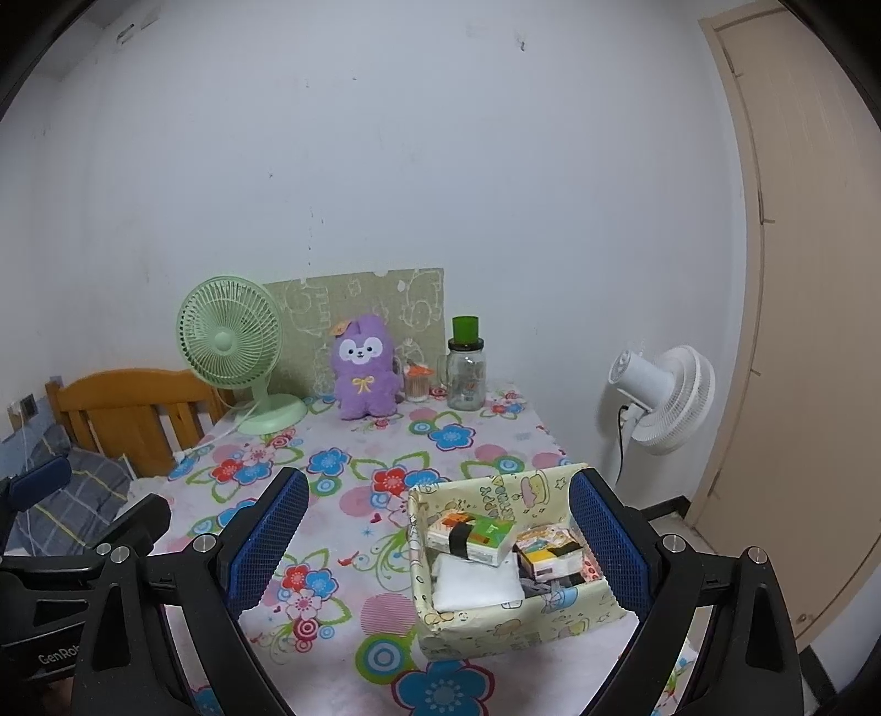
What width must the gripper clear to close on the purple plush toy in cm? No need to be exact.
Around 12cm, I'd say.
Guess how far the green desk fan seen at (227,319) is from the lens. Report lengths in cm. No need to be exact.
The depth is 50cm.
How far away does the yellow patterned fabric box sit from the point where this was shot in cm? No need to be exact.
The depth is 34cm.
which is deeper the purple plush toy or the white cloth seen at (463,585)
Looks like the purple plush toy.
